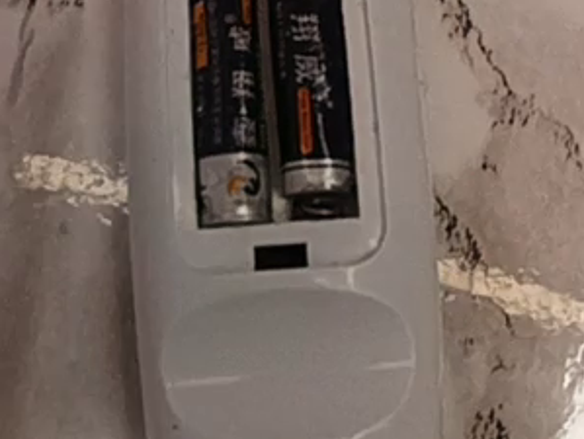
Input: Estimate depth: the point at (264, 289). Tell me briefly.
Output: Estimated at 0.085 m.
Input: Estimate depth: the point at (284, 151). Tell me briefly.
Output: Estimated at 0.087 m.
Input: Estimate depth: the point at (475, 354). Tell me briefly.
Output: Estimated at 0.104 m.
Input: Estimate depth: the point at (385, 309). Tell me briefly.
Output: Estimated at 0.085 m.
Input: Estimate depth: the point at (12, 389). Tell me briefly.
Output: Estimated at 0.105 m.
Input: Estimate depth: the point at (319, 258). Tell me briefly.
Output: Estimated at 0.085 m.
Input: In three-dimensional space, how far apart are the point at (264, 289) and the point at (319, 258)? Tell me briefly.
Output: About 0.008 m, straight-line.
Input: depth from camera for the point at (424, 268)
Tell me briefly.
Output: 0.089 m.
